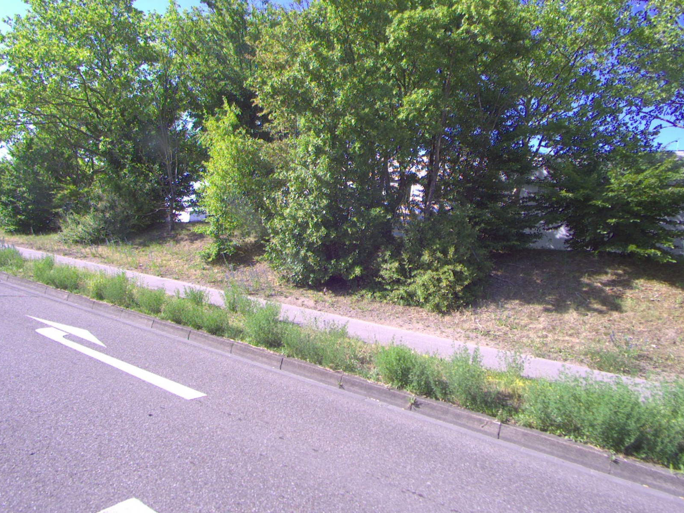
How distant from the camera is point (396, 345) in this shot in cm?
703

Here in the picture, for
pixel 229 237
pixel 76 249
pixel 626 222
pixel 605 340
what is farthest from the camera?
pixel 76 249

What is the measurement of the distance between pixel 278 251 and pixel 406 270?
3.98 m

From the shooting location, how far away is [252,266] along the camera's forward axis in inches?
497

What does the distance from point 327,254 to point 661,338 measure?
8.08 meters

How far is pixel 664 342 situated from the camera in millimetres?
8394

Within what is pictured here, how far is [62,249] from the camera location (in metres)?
18.7

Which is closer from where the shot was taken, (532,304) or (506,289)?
(532,304)

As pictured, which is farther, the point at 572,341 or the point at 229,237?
the point at 229,237

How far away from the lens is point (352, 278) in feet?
37.6

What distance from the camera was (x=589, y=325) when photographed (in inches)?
365

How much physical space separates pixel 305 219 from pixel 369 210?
1898mm

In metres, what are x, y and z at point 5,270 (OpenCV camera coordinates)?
(-9.20, 0.38, 11.47)

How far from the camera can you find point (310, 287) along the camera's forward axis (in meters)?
12.6

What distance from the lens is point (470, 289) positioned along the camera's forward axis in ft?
36.2

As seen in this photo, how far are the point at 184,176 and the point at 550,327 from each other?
20.3 m

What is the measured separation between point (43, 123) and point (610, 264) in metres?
26.1

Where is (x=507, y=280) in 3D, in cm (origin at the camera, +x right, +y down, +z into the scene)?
(452, 64, 1151)

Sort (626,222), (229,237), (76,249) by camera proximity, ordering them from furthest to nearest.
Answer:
(76,249), (229,237), (626,222)

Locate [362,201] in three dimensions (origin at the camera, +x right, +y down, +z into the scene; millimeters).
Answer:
(562, -1456, 11666)

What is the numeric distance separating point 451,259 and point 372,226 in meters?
2.30

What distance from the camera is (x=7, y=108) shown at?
64.1 ft

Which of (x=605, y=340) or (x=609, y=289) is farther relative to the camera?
(x=609, y=289)
